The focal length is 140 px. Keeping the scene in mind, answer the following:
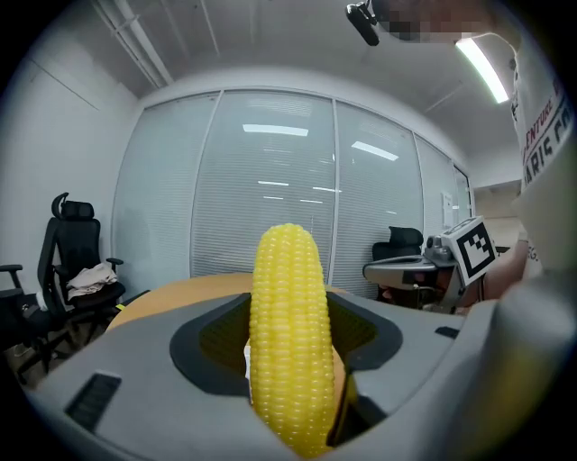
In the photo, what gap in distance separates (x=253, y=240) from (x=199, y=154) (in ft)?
2.655

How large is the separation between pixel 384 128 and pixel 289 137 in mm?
1032

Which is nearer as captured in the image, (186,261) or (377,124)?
(186,261)

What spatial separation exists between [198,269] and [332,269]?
3.278 feet

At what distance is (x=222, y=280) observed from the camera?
0.716 metres

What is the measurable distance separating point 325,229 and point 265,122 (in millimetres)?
982

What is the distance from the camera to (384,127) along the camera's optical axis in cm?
103.2

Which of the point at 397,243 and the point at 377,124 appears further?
the point at 377,124

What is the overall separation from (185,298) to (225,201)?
0.668 meters

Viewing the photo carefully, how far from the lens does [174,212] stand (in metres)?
0.868

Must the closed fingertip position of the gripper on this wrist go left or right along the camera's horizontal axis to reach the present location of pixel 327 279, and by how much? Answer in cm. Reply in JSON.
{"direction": "right", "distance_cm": 28.9}

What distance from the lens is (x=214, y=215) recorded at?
35.40 inches

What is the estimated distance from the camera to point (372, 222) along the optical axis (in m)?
1.003

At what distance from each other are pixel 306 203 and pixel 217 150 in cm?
80.1

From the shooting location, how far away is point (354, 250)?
985 mm

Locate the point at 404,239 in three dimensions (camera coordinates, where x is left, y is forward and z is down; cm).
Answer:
(-91.8, 88.1, 8.9)

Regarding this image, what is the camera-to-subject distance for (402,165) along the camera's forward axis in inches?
41.13

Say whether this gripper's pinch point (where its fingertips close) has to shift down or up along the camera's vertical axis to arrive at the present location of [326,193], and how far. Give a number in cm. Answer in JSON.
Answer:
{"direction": "up", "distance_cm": 31.8}

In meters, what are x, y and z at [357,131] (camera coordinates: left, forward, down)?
(-0.628, 0.998, -0.889)

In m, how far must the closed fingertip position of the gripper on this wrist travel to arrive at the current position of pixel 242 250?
0.879

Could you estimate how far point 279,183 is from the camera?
3.084 ft

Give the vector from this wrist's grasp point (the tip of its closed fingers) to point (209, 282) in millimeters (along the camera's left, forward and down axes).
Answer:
(443, 555, 245)

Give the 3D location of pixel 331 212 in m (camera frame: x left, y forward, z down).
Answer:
(-0.317, 0.970, -0.116)

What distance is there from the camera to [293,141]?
0.948m

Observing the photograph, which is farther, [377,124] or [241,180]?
[377,124]
